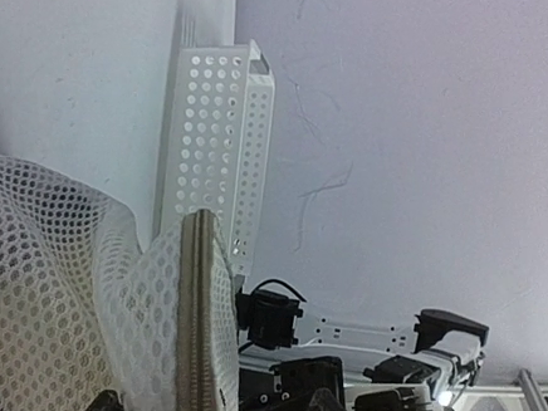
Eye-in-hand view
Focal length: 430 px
Check which of the point at (406,76) and the point at (544,392) is farther from the camera. Format: JSON
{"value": "point at (544,392)"}

What's the range from the camera to the point at (4,16)? I need it in cm. Format: JSON
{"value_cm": 18.2}

Distance from camera to the point at (420,202): does it exceed 200cm? Format: JSON
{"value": false}

